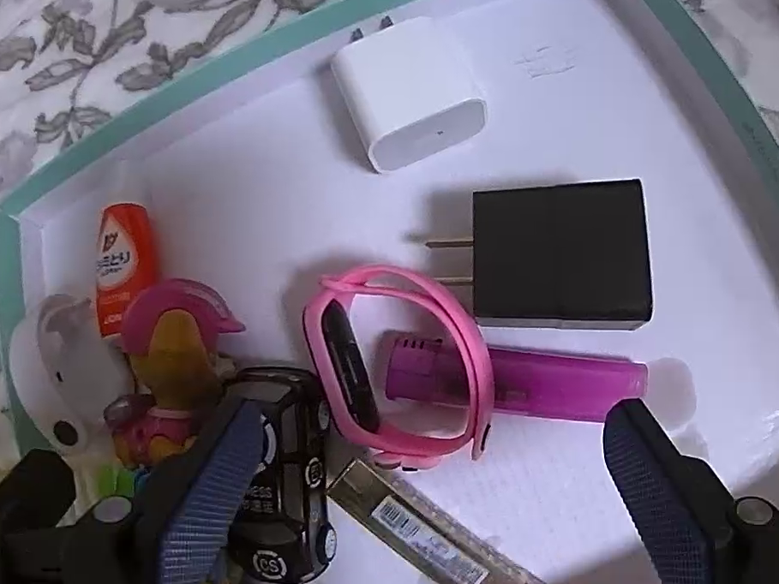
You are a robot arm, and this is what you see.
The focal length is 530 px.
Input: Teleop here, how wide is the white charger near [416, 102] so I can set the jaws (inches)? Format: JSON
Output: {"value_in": 1.7}
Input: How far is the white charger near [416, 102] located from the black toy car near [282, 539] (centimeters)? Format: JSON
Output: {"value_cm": 14.1}
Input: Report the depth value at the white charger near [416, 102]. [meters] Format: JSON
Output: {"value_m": 0.161}
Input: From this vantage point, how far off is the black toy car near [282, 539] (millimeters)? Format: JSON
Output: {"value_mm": 137}
